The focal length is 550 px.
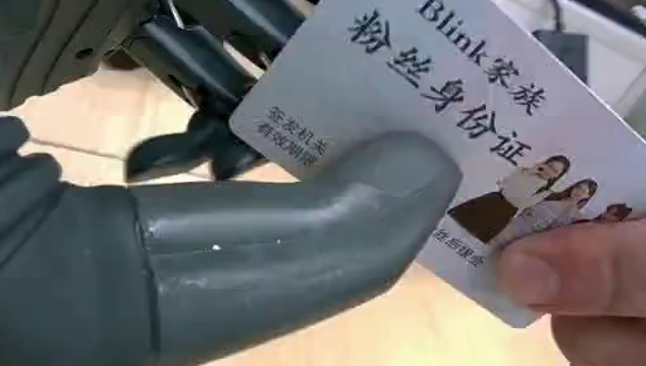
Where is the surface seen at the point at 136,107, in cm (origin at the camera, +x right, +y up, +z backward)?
(-15.7, 6.5, -49.5)

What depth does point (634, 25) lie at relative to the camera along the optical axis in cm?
45.6

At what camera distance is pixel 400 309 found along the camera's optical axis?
1.451ft

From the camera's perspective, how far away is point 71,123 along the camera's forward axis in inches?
17.54

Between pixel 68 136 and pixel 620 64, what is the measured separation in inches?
18.23

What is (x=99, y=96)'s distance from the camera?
0.483 metres

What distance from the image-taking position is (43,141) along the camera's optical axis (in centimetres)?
41.9

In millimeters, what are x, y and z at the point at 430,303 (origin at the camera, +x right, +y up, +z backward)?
(93, -103, -463)

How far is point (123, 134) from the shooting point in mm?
463

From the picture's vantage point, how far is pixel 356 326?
1.340 feet

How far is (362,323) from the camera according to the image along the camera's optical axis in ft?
1.358

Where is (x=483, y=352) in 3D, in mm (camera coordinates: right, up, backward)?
(133, -141, -444)

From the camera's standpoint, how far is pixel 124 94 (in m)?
0.503
